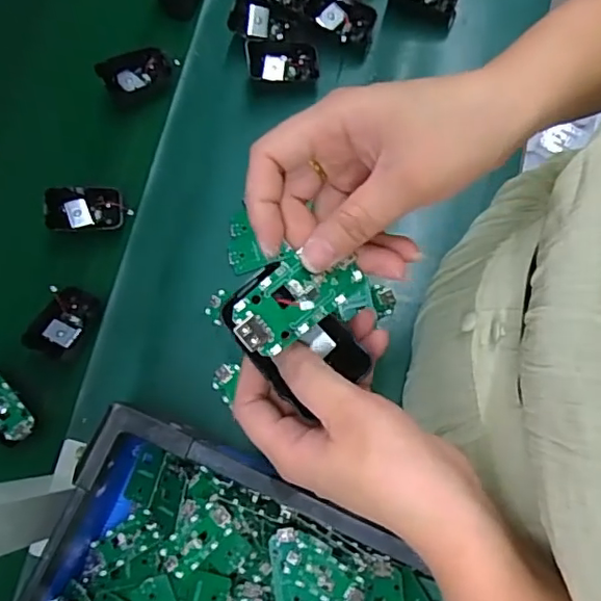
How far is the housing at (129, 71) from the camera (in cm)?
58.8
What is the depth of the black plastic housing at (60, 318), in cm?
53.9
